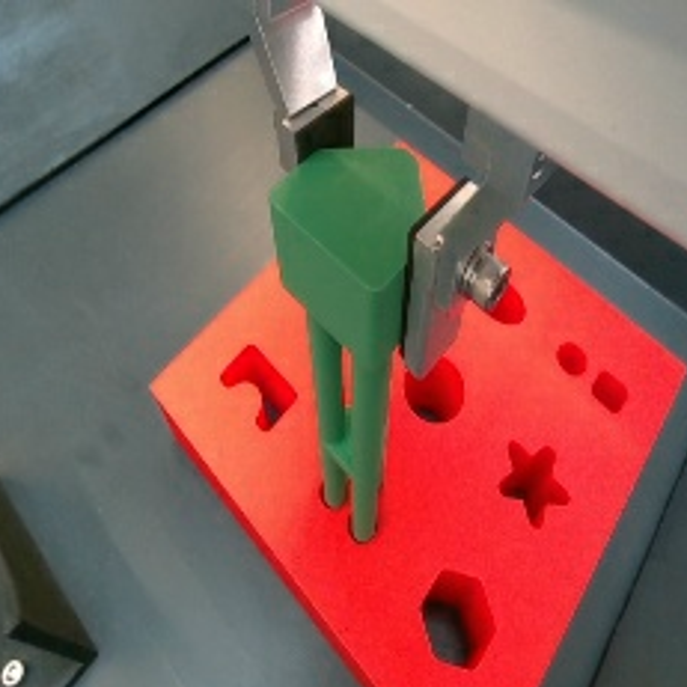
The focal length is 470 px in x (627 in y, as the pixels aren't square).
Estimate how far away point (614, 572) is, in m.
0.282
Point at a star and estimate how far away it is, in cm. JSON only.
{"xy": [530, 480], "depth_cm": 27.8}
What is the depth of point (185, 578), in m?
0.276
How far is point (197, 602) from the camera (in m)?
0.271
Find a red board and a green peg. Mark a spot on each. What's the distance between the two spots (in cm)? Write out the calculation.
Red board: at (501, 513), depth: about 24.3 cm
Green peg: at (343, 221), depth: about 13.1 cm
Offset across the image: about 11.8 cm
Depth offset = 24.3 - 13.1 = 11.2 cm
Distance = sqrt(offset across the image^2 + depth offset^2) = sqrt(11.8^2 + 11.2^2) = 16.3 cm
